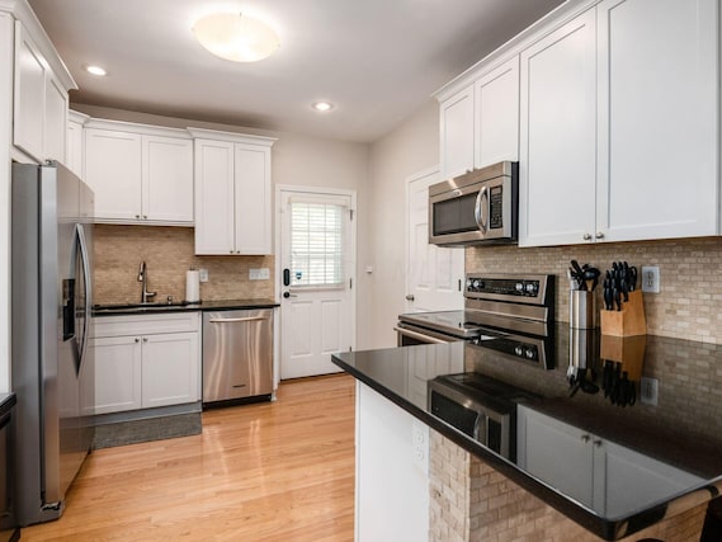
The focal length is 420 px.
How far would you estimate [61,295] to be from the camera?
2.09 meters

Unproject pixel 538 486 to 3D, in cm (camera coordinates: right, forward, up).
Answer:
(25, 59, -31)

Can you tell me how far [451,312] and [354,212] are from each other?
2.18 metres

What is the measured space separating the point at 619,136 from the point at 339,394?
3.18 m

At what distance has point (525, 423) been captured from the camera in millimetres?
796

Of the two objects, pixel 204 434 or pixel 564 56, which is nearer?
pixel 564 56

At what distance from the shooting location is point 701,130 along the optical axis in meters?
1.41

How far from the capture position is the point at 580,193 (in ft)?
6.15

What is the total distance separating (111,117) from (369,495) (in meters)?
3.96

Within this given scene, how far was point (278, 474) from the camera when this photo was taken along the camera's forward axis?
2.51 meters

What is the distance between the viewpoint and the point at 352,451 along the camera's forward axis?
2789 mm

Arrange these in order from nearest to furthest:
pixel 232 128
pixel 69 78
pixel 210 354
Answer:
1. pixel 69 78
2. pixel 210 354
3. pixel 232 128

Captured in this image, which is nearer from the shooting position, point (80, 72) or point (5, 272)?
point (5, 272)

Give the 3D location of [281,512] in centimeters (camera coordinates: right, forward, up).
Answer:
(-40, 213, -121)

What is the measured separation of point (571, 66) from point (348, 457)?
250 cm

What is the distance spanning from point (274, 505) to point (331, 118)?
3270 mm

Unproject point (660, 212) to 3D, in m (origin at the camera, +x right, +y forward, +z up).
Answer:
(1.11, 1.54, 0.22)

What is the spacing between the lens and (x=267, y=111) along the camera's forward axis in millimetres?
3903

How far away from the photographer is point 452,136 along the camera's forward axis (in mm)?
2735

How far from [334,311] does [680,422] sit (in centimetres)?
405

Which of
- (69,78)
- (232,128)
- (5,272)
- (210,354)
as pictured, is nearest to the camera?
(5,272)

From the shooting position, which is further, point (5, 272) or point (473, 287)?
point (473, 287)

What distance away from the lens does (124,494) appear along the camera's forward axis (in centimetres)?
232
